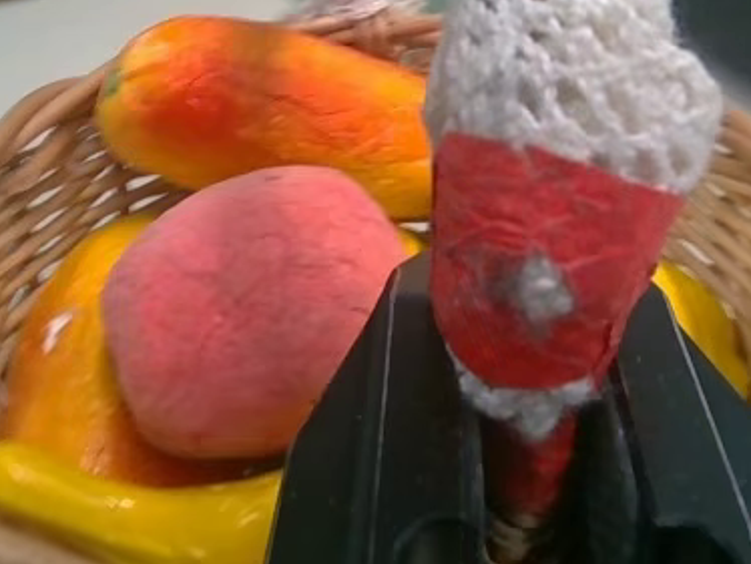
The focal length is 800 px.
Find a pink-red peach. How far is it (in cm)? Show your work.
Pixel: (237, 306)
Edge pixels: (150, 440), (319, 166)
Size in the image = sqrt((319 - 150)^2 + (440 - 166)^2) = 322 px
True size: about 6.7 cm
Distance = focal length * true size / size in the image = 800 * 6.7 / 322 = 16.6 cm
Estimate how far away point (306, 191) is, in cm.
17.1
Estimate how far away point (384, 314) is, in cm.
7.0
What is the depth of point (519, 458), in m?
0.065
